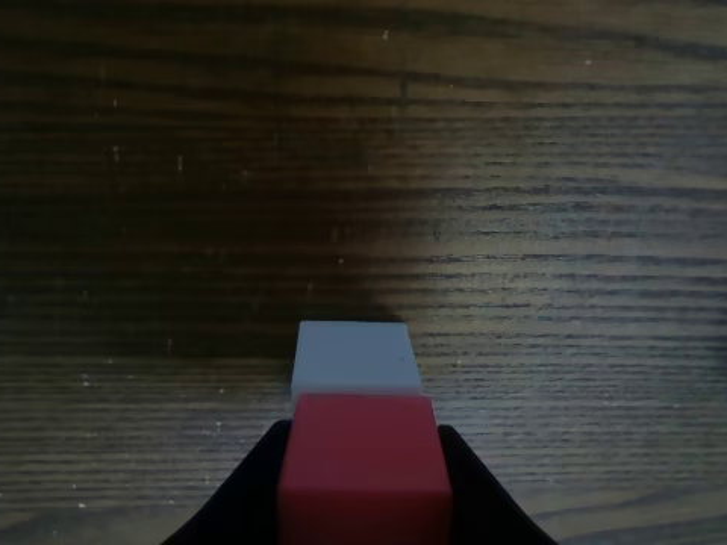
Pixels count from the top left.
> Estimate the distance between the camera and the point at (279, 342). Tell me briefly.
The point at (279, 342) sits 12.0 cm from the camera.
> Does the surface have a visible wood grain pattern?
Yes, dark streaky grain lines
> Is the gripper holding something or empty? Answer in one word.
Holding
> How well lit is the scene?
Dimly lit and dark
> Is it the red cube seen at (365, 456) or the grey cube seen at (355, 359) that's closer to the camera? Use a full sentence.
In this photo, of the red cube seen at (365, 456) and the grey cube seen at (355, 359), the one closer to the camera is the red cube.
